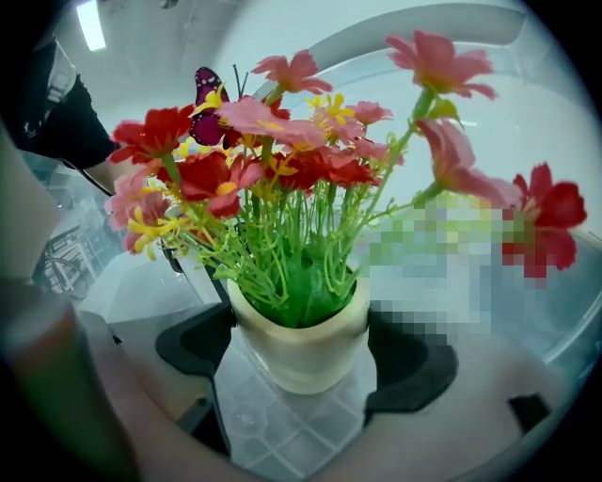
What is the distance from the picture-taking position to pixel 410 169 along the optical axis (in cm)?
40.5

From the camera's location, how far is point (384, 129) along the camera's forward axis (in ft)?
1.358

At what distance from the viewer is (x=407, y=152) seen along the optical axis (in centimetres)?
38.9
